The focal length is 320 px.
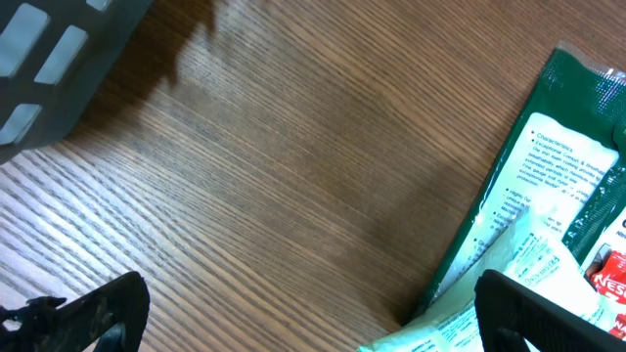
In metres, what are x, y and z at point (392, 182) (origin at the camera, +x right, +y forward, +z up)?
(0.046, 0.185, -0.003)

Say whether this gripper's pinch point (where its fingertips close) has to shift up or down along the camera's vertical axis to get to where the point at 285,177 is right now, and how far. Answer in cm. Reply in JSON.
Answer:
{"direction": "up", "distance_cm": 3.3}

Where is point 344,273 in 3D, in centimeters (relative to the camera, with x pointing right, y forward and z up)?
(1.8, 19.0, -5.8)

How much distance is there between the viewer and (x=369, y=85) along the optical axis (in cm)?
18.0

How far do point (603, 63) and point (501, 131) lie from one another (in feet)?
0.230

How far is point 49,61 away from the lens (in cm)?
13.3

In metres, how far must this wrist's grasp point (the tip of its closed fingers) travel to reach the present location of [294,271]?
0.097

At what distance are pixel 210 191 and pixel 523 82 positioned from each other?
19.1 cm

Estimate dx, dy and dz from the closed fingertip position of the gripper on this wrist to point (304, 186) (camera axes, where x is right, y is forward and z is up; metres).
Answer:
(-0.005, 0.089, 0.028)

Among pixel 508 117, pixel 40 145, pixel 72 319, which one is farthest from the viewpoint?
pixel 508 117

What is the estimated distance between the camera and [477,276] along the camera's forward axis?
0.573 ft

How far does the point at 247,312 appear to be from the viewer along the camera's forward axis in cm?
19.1

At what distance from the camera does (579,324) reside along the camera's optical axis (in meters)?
0.063

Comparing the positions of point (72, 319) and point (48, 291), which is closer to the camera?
point (72, 319)

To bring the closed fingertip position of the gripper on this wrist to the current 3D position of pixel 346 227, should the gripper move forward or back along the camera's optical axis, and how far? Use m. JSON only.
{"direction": "forward", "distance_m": 0.092}

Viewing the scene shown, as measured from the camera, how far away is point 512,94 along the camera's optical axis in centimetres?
18.2

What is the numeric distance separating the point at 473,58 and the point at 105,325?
8.00 inches

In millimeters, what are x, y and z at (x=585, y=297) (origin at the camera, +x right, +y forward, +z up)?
(130, 151, -58)

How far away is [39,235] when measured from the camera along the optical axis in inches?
7.21

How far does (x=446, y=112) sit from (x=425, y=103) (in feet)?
0.044

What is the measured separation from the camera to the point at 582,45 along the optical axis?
181mm

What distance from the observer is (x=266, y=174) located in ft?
0.601

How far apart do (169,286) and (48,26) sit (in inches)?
5.55

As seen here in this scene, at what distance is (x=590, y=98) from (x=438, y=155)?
0.092 metres

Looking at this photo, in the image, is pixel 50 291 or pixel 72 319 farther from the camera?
pixel 50 291

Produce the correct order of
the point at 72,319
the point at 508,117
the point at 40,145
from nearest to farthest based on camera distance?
1. the point at 72,319
2. the point at 40,145
3. the point at 508,117
